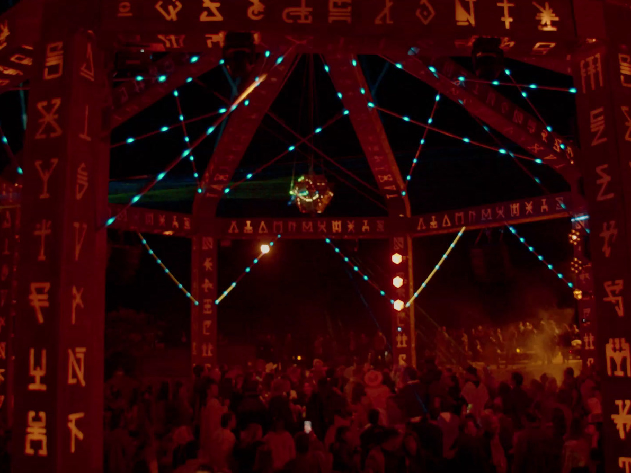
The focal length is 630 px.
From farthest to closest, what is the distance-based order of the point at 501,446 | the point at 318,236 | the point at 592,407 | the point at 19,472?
the point at 318,236 > the point at 592,407 > the point at 501,446 > the point at 19,472

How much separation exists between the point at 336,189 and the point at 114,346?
814cm

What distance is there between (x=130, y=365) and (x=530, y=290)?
12.5 meters

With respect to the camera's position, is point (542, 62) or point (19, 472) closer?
point (19, 472)

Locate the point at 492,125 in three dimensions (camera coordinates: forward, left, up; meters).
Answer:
(10.87, -3.08, 1.93)

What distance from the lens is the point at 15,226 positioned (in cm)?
1083

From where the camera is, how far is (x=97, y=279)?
590cm

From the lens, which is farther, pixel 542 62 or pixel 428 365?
pixel 428 365

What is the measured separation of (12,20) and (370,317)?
53.9 ft

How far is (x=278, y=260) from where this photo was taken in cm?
2135

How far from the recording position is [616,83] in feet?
20.6

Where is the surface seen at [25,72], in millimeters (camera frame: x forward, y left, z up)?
(7051, 3251, 1836)

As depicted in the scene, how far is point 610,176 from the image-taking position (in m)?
6.10

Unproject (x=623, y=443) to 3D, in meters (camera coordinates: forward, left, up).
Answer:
(5.72, -2.82, -1.90)

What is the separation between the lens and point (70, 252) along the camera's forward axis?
5649 millimetres

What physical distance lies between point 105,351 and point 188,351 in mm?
3020

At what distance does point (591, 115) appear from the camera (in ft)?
21.0

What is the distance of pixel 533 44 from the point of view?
6499 mm

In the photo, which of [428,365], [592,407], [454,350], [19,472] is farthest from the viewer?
[454,350]

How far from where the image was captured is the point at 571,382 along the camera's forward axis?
30.2ft

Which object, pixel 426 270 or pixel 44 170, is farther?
pixel 426 270

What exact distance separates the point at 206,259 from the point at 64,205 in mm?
7746

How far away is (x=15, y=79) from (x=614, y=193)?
6.59 m
